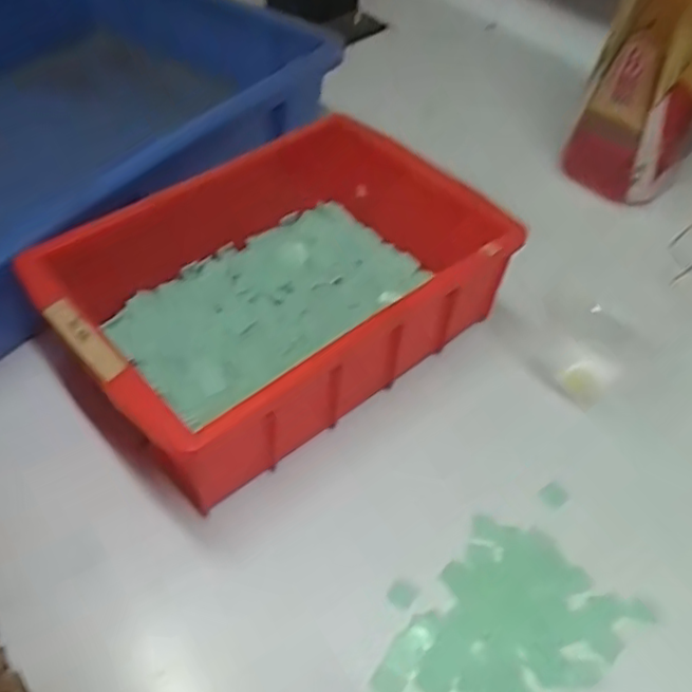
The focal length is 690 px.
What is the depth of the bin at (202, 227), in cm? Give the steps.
Edges: (113, 408), (448, 174)
Physical span ~ 19.0 cm
Span in pixels = sqrt((448 - 113)**2 + (408 - 174)**2) = 409 px
Depth = focal length * physical span / span in pixels = 690 * 19.0 / 409 = 32.1 cm
